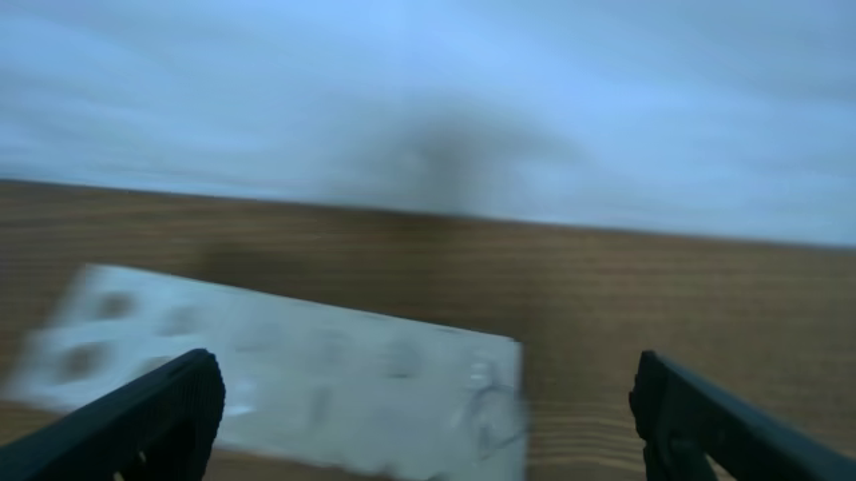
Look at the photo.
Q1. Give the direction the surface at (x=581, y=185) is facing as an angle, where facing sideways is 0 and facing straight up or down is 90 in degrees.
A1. Roughly 2°.

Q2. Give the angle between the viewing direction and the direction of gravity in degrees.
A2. Roughly 32°.

